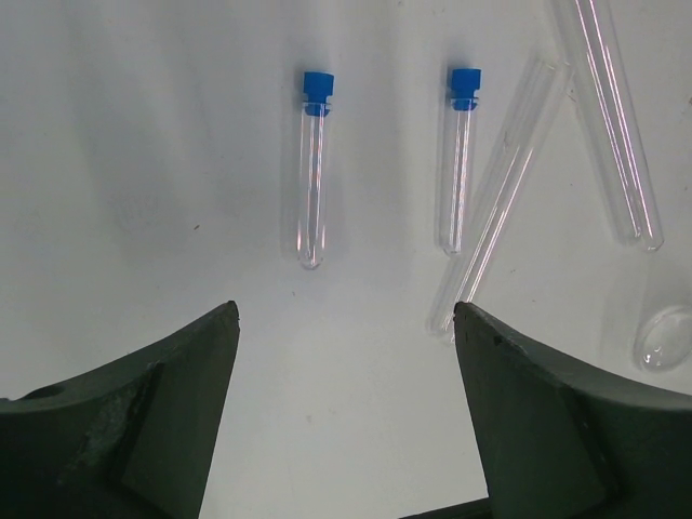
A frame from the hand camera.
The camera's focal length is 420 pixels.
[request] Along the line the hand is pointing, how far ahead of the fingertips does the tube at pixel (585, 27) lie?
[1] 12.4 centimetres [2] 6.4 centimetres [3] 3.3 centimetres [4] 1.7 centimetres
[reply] 1
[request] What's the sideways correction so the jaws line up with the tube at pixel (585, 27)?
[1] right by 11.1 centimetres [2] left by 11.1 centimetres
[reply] 1
